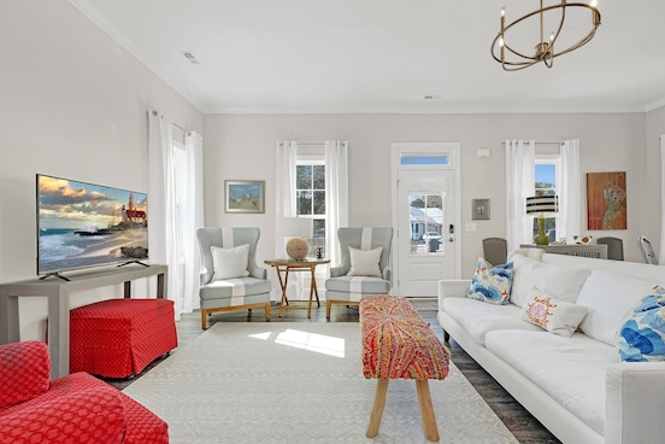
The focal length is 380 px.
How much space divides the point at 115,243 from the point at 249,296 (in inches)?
62.1

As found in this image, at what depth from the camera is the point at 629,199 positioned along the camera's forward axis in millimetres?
5652

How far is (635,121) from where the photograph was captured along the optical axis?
224 inches

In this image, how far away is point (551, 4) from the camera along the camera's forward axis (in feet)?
10.0

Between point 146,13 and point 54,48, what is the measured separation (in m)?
0.79

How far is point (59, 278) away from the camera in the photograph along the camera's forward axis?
2.62 metres

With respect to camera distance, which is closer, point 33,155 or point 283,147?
point 33,155

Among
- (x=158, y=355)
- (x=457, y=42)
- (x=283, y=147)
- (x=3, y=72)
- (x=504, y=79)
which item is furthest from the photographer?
(x=283, y=147)

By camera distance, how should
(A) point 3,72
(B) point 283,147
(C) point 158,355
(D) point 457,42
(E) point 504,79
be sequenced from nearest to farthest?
1. (A) point 3,72
2. (C) point 158,355
3. (D) point 457,42
4. (E) point 504,79
5. (B) point 283,147

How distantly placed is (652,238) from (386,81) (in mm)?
4652

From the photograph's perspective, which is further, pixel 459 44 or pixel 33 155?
pixel 459 44

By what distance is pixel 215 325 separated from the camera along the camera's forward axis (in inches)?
167

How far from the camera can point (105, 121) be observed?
3510 mm

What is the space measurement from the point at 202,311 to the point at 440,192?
373cm

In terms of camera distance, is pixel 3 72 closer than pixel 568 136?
Yes

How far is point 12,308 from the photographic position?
242 cm

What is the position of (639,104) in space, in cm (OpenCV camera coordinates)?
(460, -176, 558)

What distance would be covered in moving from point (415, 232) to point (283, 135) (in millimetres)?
2465

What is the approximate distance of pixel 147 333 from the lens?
2934 millimetres

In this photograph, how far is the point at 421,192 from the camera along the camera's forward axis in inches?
227

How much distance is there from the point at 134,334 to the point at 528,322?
2785mm

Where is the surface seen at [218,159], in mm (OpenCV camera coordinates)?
(-1693, -925, 5785)

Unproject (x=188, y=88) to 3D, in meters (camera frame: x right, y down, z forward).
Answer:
(-1.86, -1.73, 5.06)
